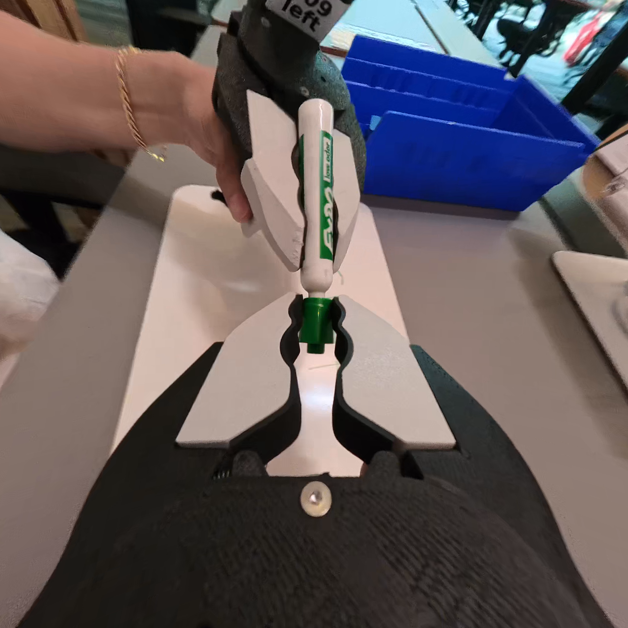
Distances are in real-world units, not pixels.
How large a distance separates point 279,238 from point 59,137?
0.267 meters

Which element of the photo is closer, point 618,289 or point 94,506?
point 94,506

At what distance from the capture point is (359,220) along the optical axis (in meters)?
0.328

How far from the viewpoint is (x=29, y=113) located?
22.2 cm

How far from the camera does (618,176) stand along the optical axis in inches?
10.10

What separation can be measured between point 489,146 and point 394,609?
0.394 metres

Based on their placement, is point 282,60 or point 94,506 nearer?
point 94,506

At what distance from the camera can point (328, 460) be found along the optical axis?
0.192 metres

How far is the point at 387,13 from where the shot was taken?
83.2 cm

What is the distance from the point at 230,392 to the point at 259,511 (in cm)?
3.4

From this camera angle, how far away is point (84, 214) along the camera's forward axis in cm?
87.8

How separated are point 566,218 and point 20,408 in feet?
2.211

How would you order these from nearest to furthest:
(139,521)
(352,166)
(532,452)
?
(139,521)
(352,166)
(532,452)

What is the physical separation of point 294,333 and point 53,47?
29.6cm

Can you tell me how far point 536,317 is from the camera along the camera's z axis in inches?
11.82

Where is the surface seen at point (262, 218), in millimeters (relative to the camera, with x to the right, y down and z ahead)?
(-26, -48, 132)

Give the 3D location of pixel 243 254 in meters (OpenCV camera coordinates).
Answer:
(-0.071, -0.061, 0.270)

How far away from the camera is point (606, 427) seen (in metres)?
0.244

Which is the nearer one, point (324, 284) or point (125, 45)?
point (324, 284)

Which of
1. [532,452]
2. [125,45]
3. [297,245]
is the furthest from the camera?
[125,45]

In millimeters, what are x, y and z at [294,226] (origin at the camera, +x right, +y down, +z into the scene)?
(-9, -42, 129)

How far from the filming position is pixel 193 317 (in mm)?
228

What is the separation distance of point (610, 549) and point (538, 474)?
0.060 meters
